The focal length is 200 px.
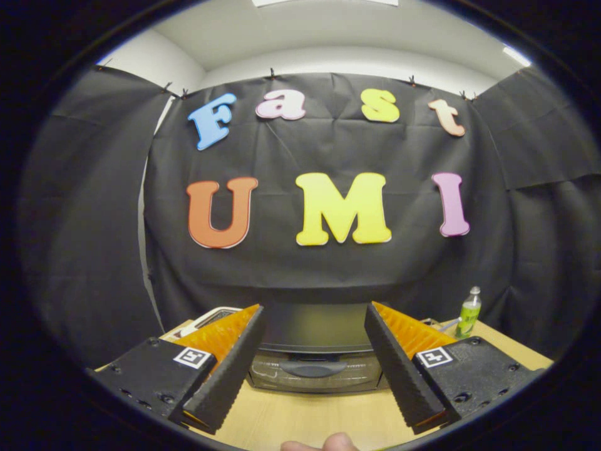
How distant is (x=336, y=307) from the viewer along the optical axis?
0.462m

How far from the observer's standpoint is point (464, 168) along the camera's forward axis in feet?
2.224

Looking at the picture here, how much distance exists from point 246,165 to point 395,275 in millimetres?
761

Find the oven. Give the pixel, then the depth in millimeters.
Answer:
[315, 351], 276 millimeters

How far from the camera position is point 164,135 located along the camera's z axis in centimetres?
80.8

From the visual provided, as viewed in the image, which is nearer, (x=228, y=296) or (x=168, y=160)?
(x=228, y=296)

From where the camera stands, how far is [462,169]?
681mm

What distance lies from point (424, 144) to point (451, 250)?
0.549 metres

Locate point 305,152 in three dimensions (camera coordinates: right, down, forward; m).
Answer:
(0.017, -0.341, 0.788)

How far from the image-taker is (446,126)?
72.4cm

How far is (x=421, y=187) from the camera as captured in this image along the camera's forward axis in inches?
28.12

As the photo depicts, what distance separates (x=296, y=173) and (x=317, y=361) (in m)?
0.709

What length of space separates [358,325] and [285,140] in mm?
804

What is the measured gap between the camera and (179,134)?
0.827 m

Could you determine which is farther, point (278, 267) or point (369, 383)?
point (278, 267)

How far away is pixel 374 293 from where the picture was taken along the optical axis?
0.661 m

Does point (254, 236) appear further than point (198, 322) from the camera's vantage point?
Yes

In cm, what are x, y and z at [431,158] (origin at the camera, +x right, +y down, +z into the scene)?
(56.9, -34.9, 72.5)

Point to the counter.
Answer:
(312, 419)

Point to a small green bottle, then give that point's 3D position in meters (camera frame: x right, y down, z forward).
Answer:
[468,313], at (0.457, 0.274, 0.366)
